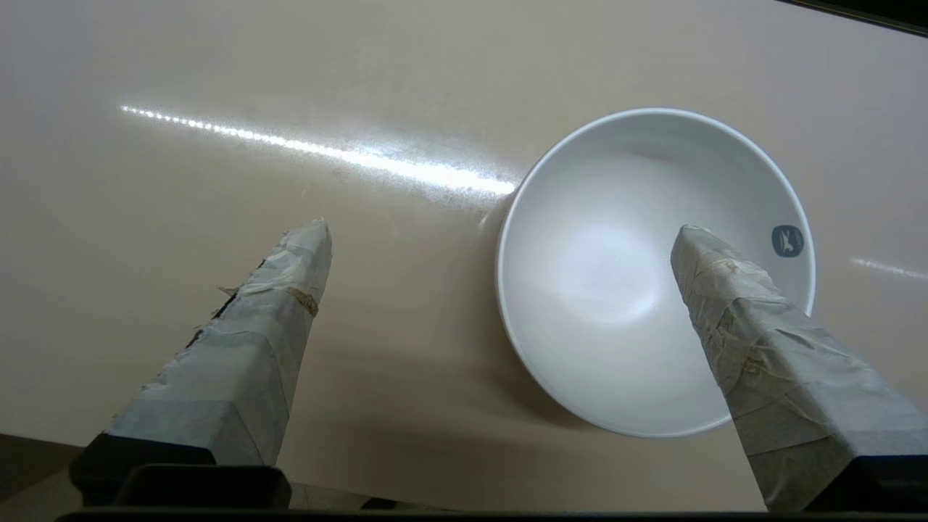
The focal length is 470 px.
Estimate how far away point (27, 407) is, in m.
0.202
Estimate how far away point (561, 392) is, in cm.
16.0
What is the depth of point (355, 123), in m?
0.217
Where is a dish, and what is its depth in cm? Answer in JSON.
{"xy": [616, 290], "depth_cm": 20.9}
